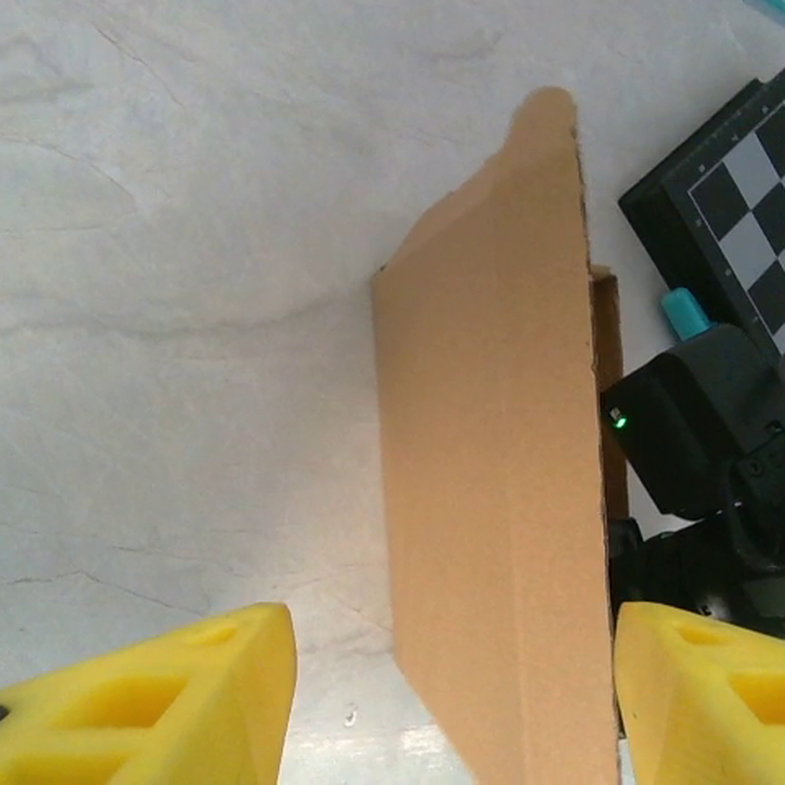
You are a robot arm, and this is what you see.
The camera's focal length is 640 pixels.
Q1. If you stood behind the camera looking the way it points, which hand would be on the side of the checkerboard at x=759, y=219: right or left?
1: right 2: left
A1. 1

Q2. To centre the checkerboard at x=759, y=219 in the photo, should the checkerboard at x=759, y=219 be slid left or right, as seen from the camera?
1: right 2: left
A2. 2

